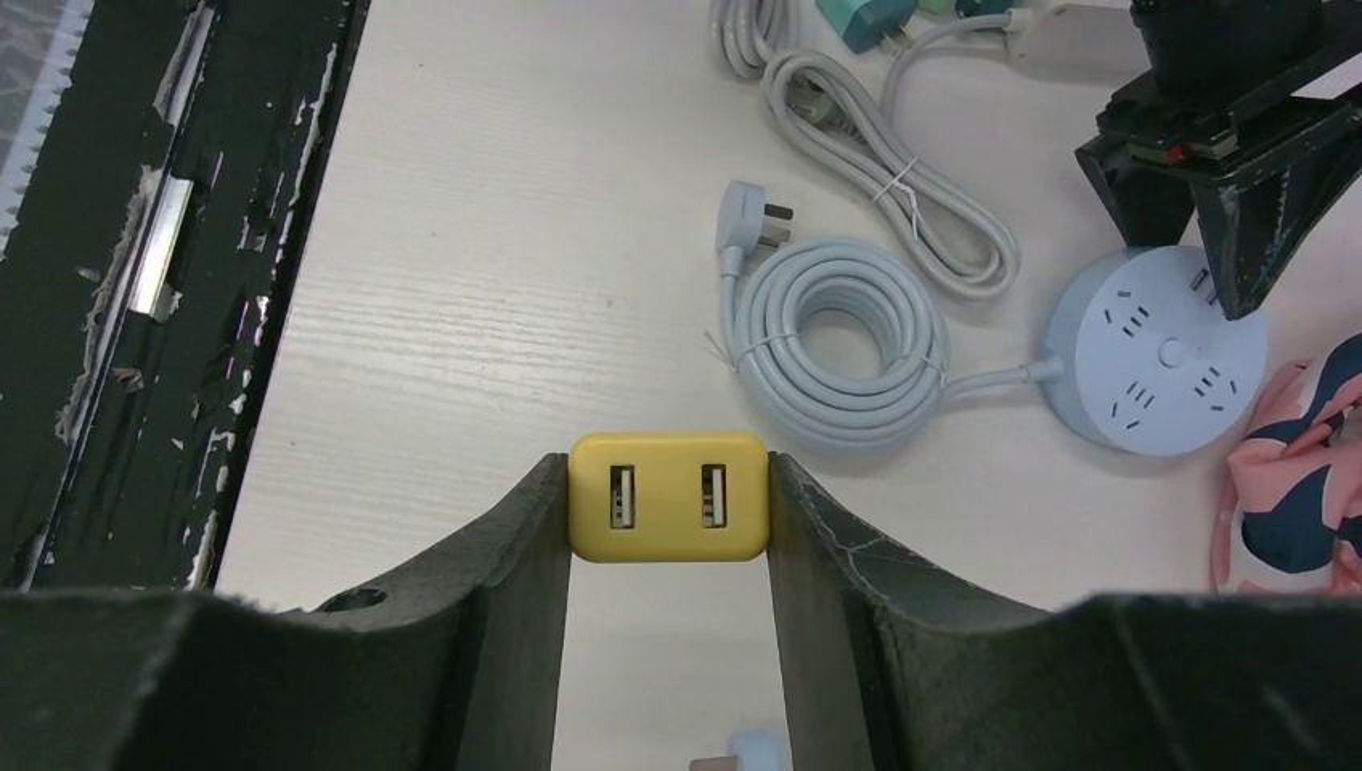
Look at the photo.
By the rule that equal-sized things look smaller with distance, which of two equal-sized objects at these positions would seem smallest, the socket or the plug?
The socket
Suppose someone insists the plug is not closer to the camera than the socket. Are they wrong or right?
Wrong
If the arm swaps the places of the plug and the socket, which way does the socket travel in the image, right or left?
Left
Compared with panning right, does panning the camera left carry more or less chance of the socket blocking the middle of the view?
Less
